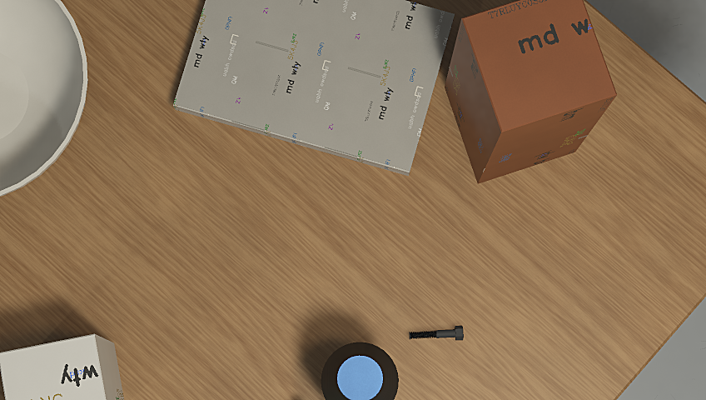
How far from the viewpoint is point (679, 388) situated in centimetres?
196.9

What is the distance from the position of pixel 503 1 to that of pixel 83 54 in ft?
1.040

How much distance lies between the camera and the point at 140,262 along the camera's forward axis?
1237mm

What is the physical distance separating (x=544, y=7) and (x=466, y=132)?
6.94 inches

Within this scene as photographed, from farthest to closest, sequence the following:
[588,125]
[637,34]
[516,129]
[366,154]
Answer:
[637,34]
[366,154]
[588,125]
[516,129]

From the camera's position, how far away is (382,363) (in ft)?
3.701

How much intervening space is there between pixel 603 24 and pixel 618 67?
0.034 m

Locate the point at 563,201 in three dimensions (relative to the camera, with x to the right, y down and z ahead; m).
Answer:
(0.156, 0.001, 1.244)

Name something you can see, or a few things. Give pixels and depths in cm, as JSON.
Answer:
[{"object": "bottle", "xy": [360, 374], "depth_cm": 110.4}, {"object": "box", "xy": [526, 84], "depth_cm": 105.1}]

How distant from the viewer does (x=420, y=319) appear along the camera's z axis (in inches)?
48.47

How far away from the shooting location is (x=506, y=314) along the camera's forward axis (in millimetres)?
1232

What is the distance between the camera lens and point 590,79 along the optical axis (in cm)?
105.1

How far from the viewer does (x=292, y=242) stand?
1240 mm

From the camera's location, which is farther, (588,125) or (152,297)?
(152,297)

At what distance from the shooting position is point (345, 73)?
1241 mm

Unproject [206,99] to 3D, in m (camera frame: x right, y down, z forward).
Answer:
(-0.108, -0.074, 1.238)

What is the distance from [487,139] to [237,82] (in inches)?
8.58

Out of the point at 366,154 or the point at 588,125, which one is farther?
the point at 366,154
